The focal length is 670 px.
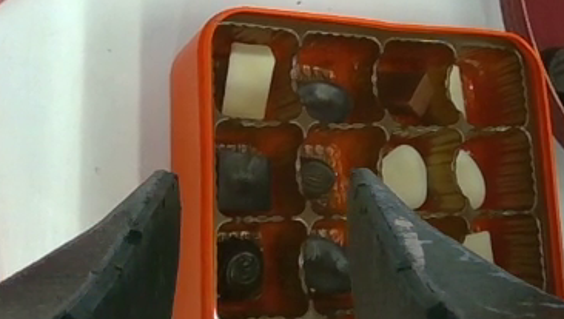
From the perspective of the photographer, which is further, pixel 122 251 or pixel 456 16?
pixel 456 16

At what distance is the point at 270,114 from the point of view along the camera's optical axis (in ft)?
1.044

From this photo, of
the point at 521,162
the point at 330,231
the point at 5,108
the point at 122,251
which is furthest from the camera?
the point at 521,162

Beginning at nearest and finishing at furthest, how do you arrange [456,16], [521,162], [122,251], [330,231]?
1. [122,251]
2. [330,231]
3. [521,162]
4. [456,16]

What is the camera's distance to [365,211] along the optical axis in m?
0.120

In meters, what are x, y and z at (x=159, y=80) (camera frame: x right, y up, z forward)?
(-0.060, 0.039, 0.326)

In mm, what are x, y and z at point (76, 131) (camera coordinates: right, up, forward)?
(-96, 13, 308)

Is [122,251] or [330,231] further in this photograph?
[330,231]

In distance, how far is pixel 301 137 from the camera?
32.1 centimetres

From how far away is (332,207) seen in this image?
1.079 ft

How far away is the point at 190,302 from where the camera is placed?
0.938ft

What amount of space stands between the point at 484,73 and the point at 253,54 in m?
0.131

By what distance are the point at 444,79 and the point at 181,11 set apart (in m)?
0.140

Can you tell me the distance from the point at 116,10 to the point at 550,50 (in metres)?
0.263

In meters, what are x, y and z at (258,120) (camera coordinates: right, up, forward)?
(-0.011, 0.018, 0.312)

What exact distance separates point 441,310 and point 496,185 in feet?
0.974

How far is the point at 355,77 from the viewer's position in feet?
1.091

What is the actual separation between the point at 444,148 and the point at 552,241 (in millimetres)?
69

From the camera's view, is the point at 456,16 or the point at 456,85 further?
the point at 456,16

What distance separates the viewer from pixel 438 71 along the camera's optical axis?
1.131 ft

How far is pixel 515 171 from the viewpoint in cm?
35.0

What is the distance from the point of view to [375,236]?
0.109 m

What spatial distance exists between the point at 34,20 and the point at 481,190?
9.50 inches
